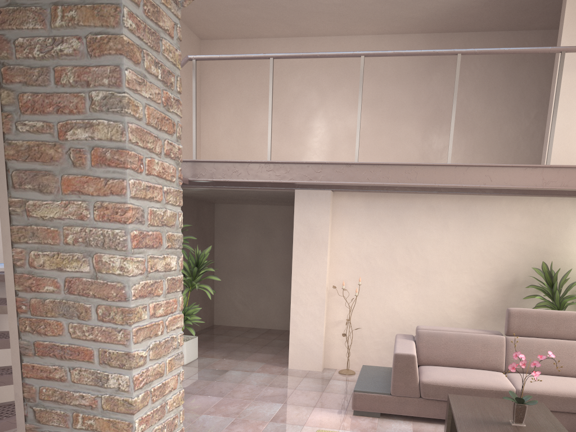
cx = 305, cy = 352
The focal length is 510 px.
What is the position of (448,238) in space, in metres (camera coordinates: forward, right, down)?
(5.55, 1.56, -1.24)

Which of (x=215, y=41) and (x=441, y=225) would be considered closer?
(x=441, y=225)

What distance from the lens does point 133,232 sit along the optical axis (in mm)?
1597

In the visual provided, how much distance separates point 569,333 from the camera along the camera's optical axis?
4621 millimetres

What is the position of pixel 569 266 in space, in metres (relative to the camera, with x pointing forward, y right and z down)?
(5.38, 2.79, -0.91)

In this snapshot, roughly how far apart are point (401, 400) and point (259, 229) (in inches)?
195

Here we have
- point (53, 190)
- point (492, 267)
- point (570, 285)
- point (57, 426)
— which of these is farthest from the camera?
point (492, 267)

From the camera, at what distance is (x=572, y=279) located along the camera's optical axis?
5397 millimetres

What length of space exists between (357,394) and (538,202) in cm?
291

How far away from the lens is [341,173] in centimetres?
495

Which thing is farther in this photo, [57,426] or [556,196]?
[556,196]

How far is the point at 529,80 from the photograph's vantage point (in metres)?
6.69

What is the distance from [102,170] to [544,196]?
194 inches

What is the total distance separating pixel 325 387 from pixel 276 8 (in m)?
4.73

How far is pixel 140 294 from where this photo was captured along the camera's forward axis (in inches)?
65.8

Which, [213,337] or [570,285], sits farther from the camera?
[213,337]

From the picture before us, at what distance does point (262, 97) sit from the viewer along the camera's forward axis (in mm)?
7371

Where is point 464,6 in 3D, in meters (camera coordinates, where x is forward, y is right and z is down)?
(6.01, 1.87, -4.07)

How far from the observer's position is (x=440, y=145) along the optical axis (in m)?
7.05

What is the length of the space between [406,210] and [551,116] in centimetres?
169

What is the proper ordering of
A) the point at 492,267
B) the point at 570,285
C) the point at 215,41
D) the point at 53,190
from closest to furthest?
the point at 53,190 < the point at 570,285 < the point at 492,267 < the point at 215,41

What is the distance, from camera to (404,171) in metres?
4.84

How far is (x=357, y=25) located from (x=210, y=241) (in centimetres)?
373
